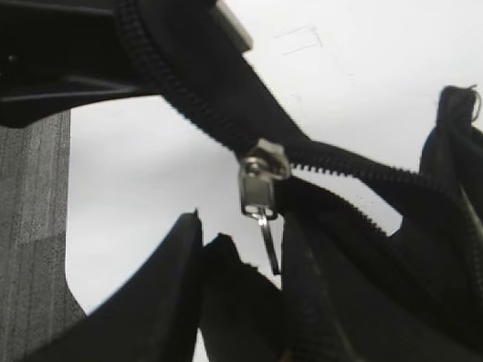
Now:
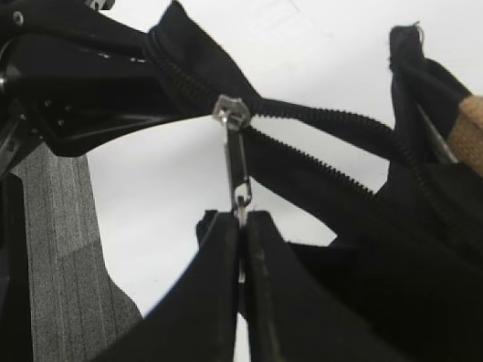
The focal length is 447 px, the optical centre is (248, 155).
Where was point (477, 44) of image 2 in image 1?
out of view
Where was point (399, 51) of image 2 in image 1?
[451, 114]
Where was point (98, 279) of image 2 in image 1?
[55, 274]
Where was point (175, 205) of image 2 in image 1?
[153, 221]
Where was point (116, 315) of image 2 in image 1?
[66, 315]
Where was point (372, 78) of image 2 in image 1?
[384, 128]
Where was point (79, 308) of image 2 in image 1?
[29, 301]
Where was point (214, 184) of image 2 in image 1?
[198, 206]
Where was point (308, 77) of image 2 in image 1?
[317, 113]
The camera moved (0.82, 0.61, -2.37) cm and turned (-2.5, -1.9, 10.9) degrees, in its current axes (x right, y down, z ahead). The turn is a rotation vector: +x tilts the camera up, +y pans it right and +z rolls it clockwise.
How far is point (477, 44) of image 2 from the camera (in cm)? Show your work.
Match in image 1: out of view, so can't triangulate
Depth by eye ≈ 34.1 cm
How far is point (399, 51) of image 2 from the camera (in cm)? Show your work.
Match in image 1: (451, 114)
Lens distortion: small
Corrected for the turn = (451, 114) rotated by (2.5, 1.9, -10.9) degrees = (457, 54)
Shift in x = 457 − 399 = 58 px
Pixels from centre = 457 − 248 = 209 px
Depth = (focal length × move right − pixels from centre × move ahead) ÷ shift = (447 × 0.82 − 209 × (-2.37)) ÷ 58 = (366.54 − (-495.33)) ÷ 58 = 861.87 ÷ 58 = 14.9 cm
